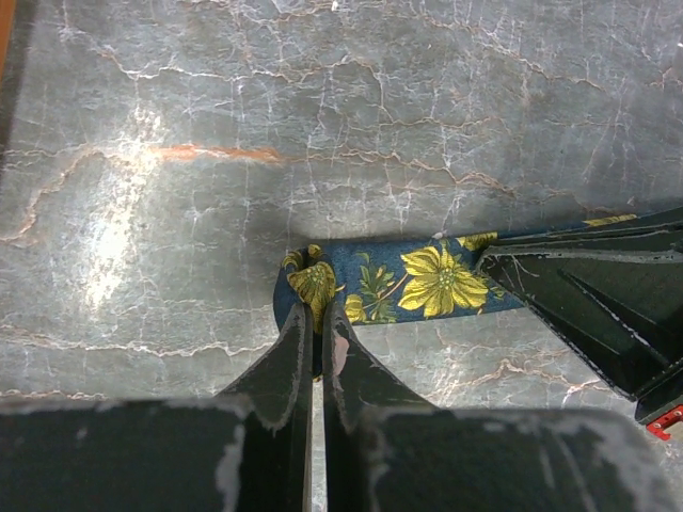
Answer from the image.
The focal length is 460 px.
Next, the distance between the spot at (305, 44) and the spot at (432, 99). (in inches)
2.3 inches
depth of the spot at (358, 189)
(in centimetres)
20.1 centimetres
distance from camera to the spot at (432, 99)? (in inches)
7.9 inches
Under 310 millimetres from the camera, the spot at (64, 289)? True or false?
true
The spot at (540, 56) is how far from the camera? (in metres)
0.209 metres
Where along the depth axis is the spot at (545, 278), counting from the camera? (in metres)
0.194 metres
